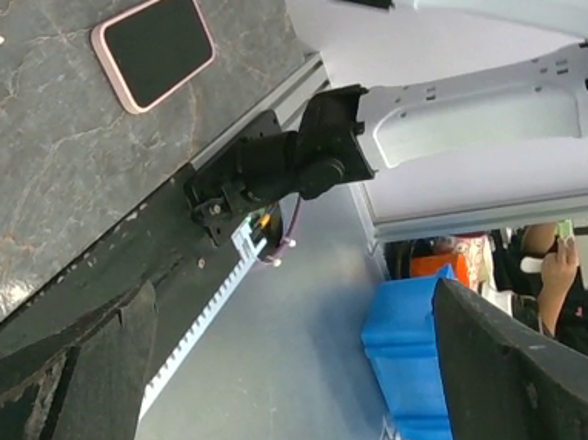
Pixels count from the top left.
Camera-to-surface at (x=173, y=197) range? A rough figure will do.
It's roughly 52 centimetres from the lens.
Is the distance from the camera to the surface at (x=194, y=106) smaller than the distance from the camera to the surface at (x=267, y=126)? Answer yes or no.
Yes
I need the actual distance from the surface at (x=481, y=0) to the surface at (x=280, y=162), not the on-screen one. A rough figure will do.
24 centimetres
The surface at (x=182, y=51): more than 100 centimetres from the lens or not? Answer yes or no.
No
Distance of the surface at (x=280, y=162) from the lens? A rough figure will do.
The depth is 57 centimetres.
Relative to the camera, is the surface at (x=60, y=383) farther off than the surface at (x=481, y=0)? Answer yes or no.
No
